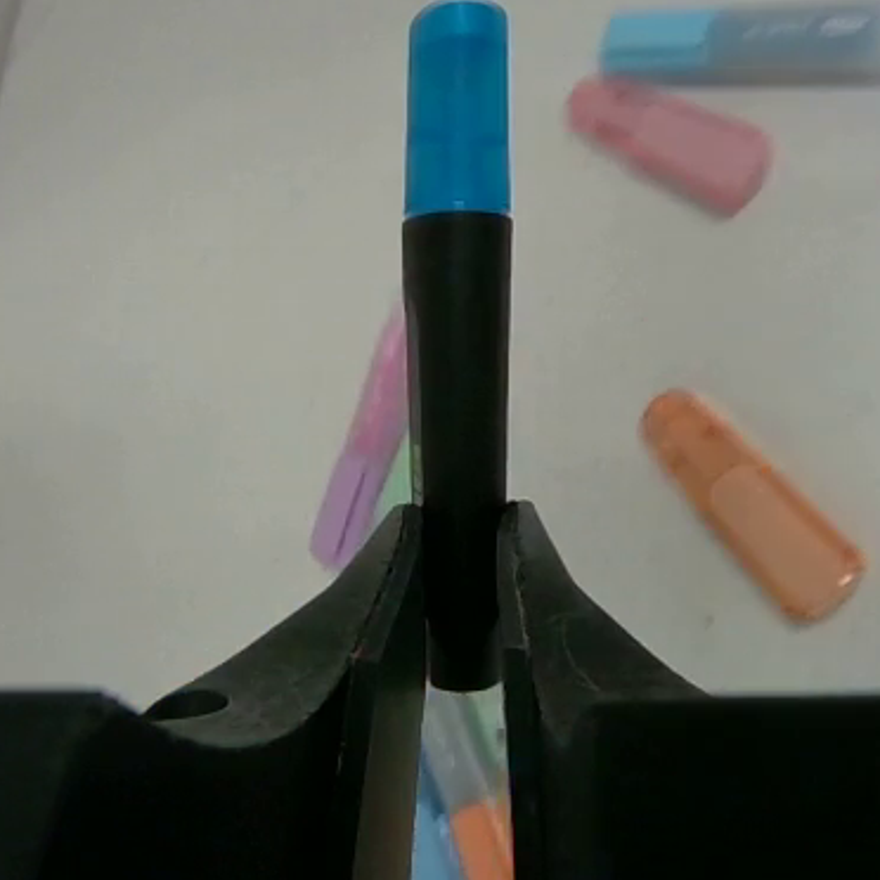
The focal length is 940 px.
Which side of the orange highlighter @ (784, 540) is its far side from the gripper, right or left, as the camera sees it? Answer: Right.
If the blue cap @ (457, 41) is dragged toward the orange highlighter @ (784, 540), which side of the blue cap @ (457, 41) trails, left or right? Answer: Left.
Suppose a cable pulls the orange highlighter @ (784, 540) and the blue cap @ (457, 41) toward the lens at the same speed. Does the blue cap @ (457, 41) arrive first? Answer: Yes.
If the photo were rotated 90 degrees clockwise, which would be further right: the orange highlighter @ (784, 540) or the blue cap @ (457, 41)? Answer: The blue cap.
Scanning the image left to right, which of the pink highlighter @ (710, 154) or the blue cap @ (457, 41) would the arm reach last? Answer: The pink highlighter.
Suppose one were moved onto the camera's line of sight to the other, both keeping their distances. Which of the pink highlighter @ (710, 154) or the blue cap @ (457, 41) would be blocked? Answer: The pink highlighter.
